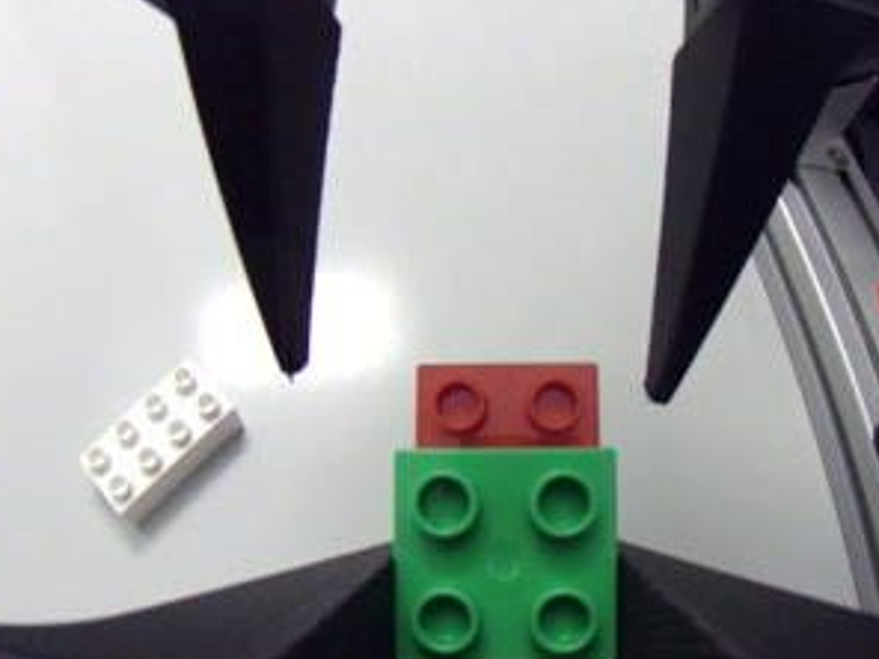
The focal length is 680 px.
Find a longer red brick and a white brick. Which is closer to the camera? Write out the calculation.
Longer red brick: pixel (506, 405), depth ≈ 12.0 cm
White brick: pixel (161, 440), depth ≈ 23.8 cm
Compare the depths: 12.0 < 23.8
Closer to the camera: longer red brick
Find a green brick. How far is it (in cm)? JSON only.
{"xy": [506, 553], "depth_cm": 9.6}
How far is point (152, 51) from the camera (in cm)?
36.2
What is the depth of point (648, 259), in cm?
33.8
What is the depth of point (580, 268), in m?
0.328
